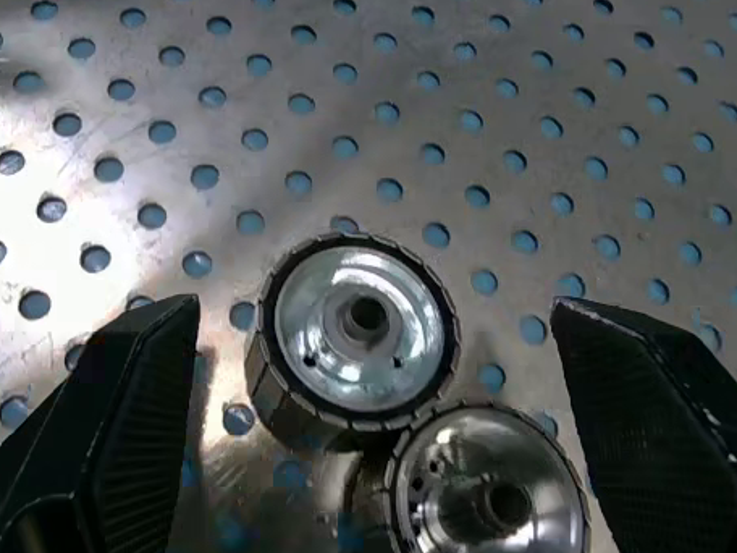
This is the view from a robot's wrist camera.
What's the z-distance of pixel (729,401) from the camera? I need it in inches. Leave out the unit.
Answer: 3
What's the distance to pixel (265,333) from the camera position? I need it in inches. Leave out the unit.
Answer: 4
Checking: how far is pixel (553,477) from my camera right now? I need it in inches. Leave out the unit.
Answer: 4
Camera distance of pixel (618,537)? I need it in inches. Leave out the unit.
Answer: 3
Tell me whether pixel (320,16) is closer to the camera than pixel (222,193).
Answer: no
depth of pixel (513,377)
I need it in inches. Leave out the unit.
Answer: 5
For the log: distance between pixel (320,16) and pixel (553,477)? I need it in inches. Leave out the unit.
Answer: 5
